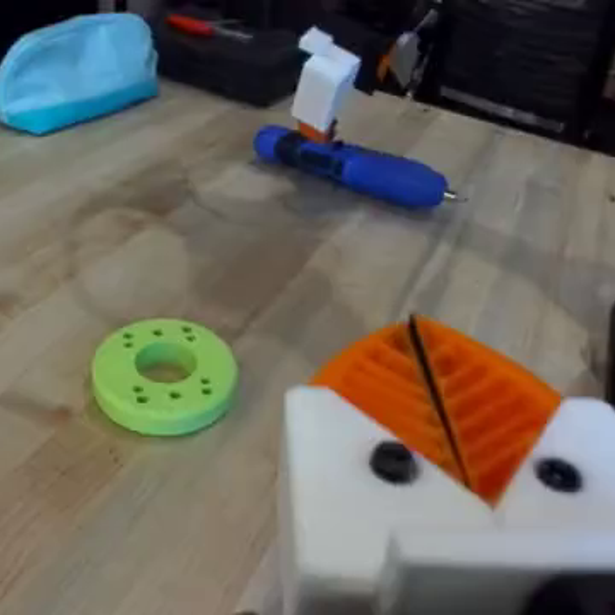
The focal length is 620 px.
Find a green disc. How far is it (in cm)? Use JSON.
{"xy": [163, 361], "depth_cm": 40.6}
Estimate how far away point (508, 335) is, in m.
0.484
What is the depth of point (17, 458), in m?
0.338
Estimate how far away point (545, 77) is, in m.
1.604
